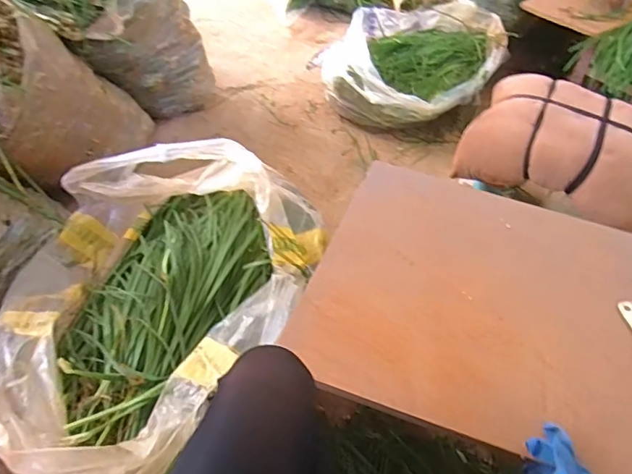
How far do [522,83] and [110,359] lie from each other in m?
0.94

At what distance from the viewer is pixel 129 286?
71.8 centimetres

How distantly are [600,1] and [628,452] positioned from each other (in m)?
1.45

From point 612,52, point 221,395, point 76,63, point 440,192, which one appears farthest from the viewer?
point 612,52

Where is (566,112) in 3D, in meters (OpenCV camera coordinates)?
(0.488, -0.242, 0.884)

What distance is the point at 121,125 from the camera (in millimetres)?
1133

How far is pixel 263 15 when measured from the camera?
208.7 cm

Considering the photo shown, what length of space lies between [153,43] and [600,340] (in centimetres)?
116.4

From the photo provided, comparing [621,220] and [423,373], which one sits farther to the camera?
[621,220]

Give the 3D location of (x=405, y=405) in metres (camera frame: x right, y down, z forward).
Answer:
(0.104, 0.195, 0.545)

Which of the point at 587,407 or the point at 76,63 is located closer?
the point at 587,407

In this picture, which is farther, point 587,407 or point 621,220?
point 621,220

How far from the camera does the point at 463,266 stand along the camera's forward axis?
27.37 inches

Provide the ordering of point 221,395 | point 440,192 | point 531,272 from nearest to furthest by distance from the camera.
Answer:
point 221,395
point 531,272
point 440,192

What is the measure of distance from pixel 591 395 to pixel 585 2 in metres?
1.39

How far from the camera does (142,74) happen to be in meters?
1.26

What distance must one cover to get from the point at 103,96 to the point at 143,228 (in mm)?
360

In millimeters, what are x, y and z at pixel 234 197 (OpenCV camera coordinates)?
(-134, -67, 825)

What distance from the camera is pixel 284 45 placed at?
6.101ft

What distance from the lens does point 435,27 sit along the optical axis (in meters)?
1.56

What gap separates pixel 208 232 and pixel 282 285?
0.540 feet

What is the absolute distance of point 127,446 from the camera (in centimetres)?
51.3

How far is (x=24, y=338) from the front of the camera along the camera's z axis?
638mm
